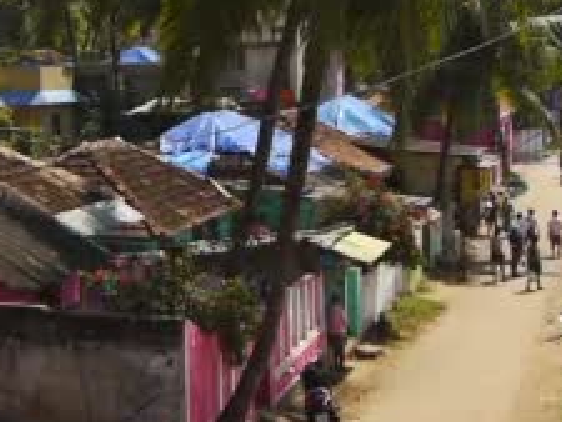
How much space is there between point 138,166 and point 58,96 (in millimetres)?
22025

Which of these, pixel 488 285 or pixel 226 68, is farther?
pixel 488 285

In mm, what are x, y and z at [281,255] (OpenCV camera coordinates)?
(-6, 498, 14739)

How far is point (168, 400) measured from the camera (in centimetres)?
1314

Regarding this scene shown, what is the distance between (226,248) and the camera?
18295 millimetres

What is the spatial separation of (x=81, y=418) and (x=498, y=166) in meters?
34.6

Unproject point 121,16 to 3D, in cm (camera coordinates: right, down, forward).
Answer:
(-176, -215, 1450)

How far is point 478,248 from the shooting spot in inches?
1431

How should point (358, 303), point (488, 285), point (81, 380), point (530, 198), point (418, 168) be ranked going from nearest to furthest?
point (81, 380) < point (358, 303) < point (488, 285) < point (418, 168) < point (530, 198)

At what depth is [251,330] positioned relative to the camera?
14851 millimetres

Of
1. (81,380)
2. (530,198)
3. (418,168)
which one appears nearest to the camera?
(81,380)

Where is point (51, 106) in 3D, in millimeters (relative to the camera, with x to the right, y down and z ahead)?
(-7561, -3456, 43080)

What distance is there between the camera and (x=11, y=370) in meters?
13.4

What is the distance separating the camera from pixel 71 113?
44.9m

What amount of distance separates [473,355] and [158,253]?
798 centimetres

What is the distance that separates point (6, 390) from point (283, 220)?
3.61 metres

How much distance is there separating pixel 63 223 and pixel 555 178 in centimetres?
4047

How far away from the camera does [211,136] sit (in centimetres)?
2907

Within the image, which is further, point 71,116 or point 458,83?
point 71,116

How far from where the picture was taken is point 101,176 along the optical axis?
20558 mm

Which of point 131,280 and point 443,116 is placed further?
point 443,116

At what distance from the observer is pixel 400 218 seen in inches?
974

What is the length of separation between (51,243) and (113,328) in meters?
3.69
